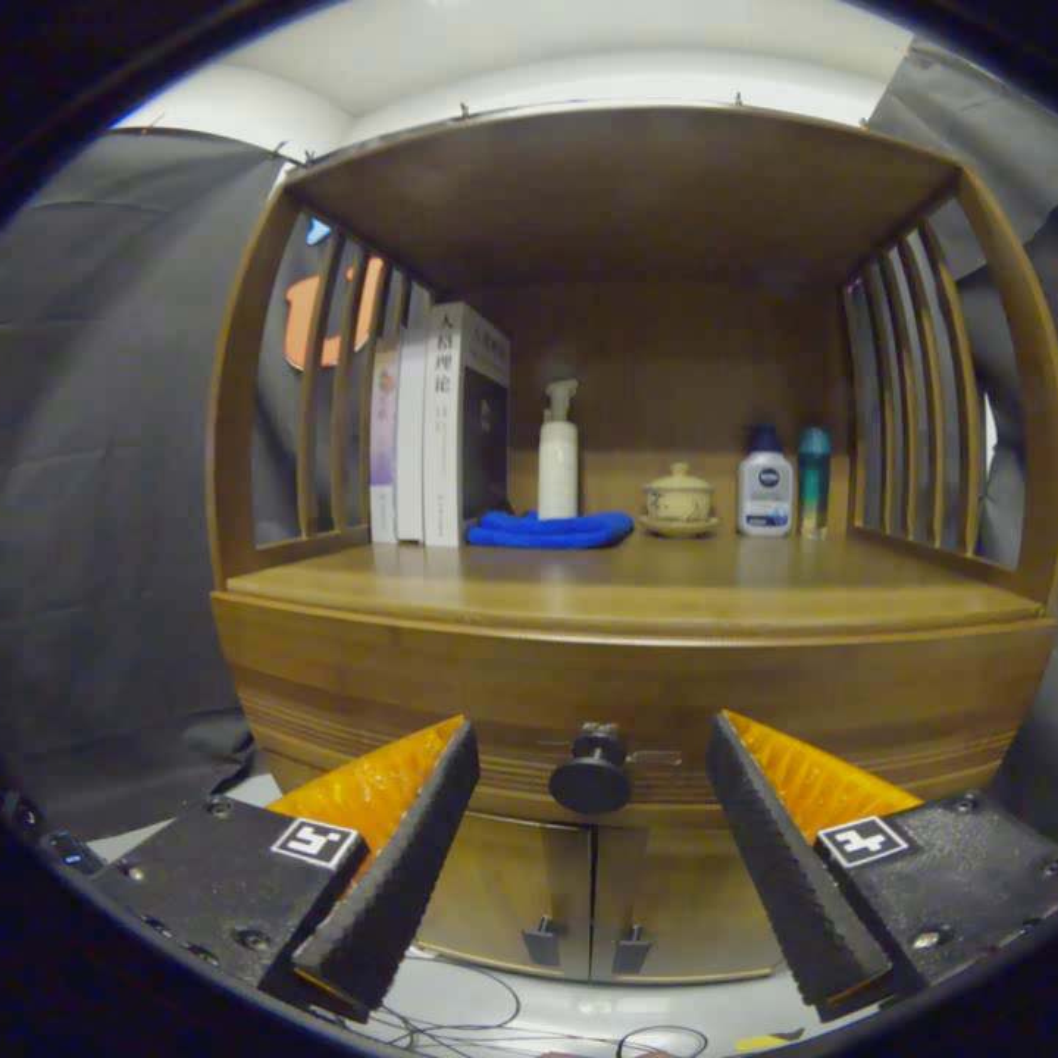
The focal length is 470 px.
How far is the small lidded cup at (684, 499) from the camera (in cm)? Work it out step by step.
Actual size ≈ 7.6 cm
Edge pixels: (641, 499), (714, 499)
Apparent size = 714 - 641 = 73 px
Distance = focal length × actual size / apparent size = 470 × 7.6 / 73 = 48.9 cm
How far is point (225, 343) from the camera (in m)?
0.22
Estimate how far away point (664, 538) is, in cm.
48.1
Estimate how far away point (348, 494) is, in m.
0.42
